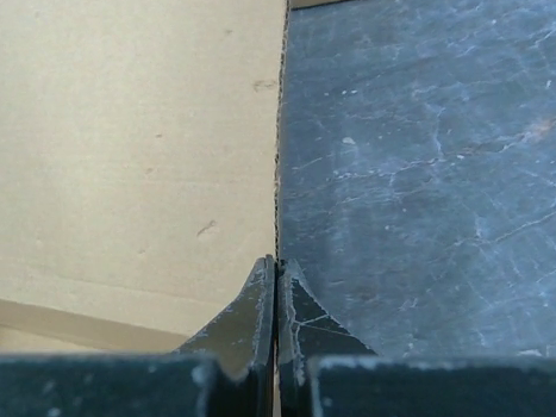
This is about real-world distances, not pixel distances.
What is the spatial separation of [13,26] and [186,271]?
0.150 m

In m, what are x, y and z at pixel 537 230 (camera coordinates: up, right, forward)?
(-0.012, 0.145, 0.256)

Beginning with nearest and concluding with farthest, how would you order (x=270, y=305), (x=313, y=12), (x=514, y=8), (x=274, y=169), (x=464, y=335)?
(x=270, y=305)
(x=274, y=169)
(x=464, y=335)
(x=514, y=8)
(x=313, y=12)

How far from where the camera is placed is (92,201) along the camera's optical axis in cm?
23.5

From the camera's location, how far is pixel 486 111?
1.000 feet

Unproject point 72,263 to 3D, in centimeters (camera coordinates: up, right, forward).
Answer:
(-2.9, -10.7, 24.1)

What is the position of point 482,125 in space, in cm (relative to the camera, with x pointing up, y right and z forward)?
(5.4, 13.3, 30.0)

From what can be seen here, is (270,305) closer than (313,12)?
Yes

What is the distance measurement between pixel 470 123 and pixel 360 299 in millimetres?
139

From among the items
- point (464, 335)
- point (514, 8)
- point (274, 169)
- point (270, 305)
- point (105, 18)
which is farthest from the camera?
point (514, 8)

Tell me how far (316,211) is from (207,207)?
0.352 feet

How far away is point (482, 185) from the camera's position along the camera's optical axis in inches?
10.99

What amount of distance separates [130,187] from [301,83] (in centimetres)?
18.9

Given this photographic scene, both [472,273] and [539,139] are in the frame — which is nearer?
[472,273]

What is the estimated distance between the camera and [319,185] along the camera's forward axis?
314 mm

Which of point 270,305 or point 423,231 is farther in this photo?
point 423,231

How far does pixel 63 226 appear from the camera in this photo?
242mm

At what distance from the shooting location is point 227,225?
21.1cm

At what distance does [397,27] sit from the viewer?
1.208 feet

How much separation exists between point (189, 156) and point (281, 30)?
0.068m

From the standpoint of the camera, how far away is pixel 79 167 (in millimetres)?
236

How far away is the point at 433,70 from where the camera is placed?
0.335 metres

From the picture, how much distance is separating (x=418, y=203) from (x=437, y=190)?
0.048 feet
